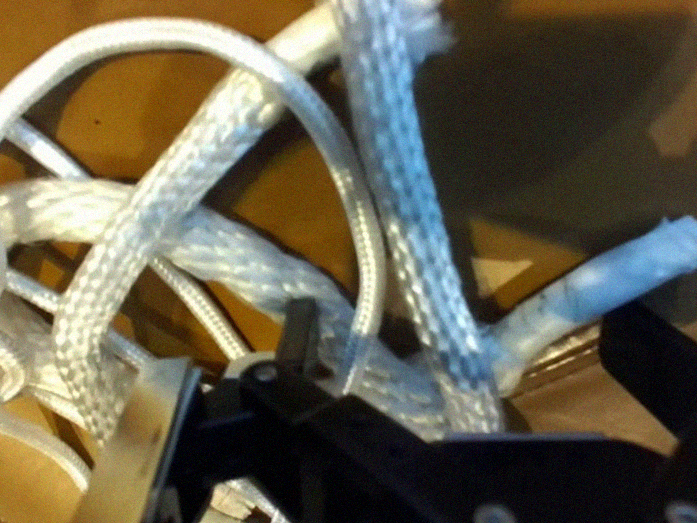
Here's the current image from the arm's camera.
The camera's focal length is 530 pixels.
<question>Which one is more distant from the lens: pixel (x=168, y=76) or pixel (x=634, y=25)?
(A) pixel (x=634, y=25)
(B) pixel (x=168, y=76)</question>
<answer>B</answer>
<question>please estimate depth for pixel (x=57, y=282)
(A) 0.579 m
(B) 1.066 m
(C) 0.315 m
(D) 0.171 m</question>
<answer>D</answer>
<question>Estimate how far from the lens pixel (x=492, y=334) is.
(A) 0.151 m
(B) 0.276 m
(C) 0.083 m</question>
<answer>A</answer>
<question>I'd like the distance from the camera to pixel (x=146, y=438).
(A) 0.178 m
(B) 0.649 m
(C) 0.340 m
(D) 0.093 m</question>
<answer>D</answer>
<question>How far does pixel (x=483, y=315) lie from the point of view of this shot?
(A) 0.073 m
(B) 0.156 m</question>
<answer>B</answer>
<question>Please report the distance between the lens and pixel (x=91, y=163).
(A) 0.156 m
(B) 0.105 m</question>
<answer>A</answer>
